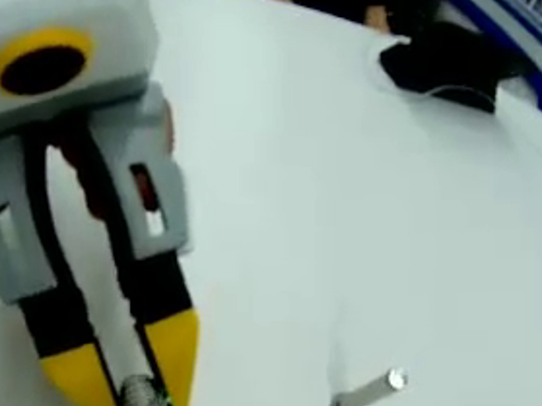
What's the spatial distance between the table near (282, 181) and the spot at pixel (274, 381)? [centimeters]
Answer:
15.7 cm or so.
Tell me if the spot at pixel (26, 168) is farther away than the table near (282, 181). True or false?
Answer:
false
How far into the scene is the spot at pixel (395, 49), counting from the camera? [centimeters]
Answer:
Estimated at 50.5 cm.
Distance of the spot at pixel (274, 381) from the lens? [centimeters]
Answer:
Estimated at 21.5 cm.
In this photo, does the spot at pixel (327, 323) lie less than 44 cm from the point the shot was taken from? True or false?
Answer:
true
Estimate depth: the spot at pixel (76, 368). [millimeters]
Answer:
Estimated at 121 mm.
